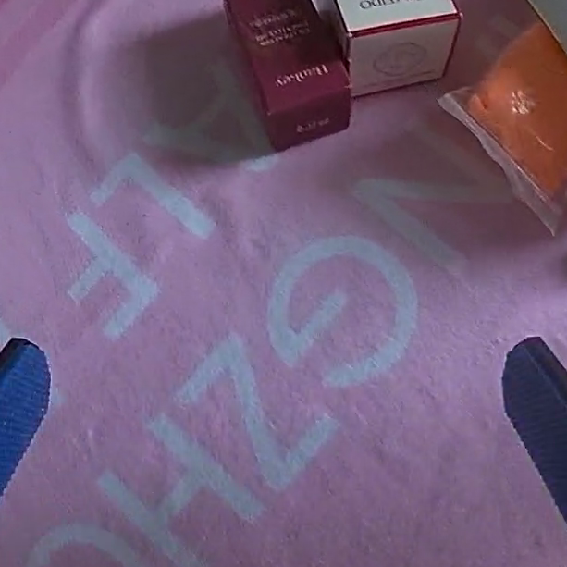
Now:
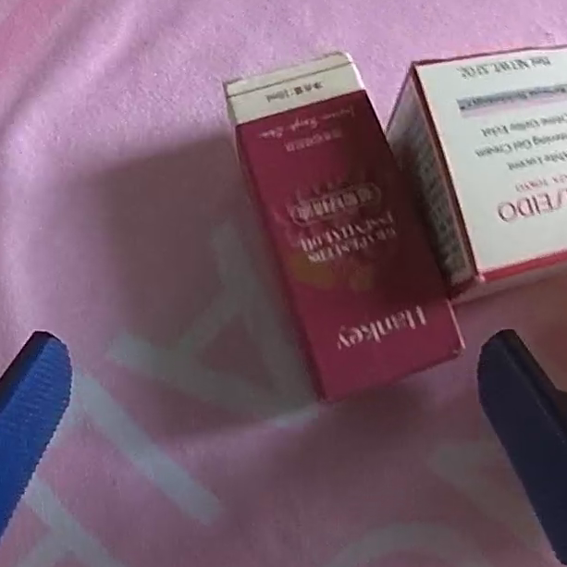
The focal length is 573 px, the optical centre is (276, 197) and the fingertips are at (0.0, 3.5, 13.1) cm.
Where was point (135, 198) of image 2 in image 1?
[165, 51]
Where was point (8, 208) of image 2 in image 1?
[83, 65]
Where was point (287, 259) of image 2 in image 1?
[250, 50]
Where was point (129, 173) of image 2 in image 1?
[161, 39]
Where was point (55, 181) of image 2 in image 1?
[114, 48]
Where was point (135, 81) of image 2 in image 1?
out of view
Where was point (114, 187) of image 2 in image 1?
[151, 47]
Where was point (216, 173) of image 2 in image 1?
[216, 33]
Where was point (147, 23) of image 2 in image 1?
out of view
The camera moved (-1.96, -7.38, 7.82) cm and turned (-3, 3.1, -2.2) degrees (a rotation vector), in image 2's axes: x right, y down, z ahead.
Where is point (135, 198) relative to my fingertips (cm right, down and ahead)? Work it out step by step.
Match in image 1: (165, 51)
Lens distortion: small
Corrected for the turn = (165, 51) rotated by (3, -3.1, 2.2) degrees = (137, 12)
Disparity in y = 12 - 198 = -186 px
Pixels from centre = 12 - 197 = -185 px
Depth = (focal length · move down - pixels from centre · move ahead) / disparity = (573 · (-7.38) - (-185) · 7.82) / (-186) = (-4228.74 - (-1446.7)) / (-186) = -2782.04 / (-186) = 15.0 cm
Right of the camera = (x - centre x) · depth / focal length = (135 - 276) · 15.0 / 573 = -3.7 cm
Down from the camera = (y - centre y) · depth / focal length = (198 - 197) · 15.0 / 573 = 0.0 cm
Offset = (right, down, depth) - fingertips = (-3.7, 0.0, 15.0) - (0.0, 3.5, 13.1) = (-3.7, -3.5, 1.9) cm
If I closed now, would that point be between the fingertips? no
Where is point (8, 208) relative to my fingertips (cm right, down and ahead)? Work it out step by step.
Match in image 1: (83, 65)
Lens distortion: too large to triangulate
Depth ≈ 14.3 cm
Right of the camera ≈ -7.3 cm
Down from the camera ≈ 0.3 cm
Offset = (right, down, depth) - fingertips = (-7.3, 0.3, 14.3) - (0.0, 3.5, 13.1) = (-7.3, -3.2, 1.2) cm
If I closed now, would that point be between the fingertips? no
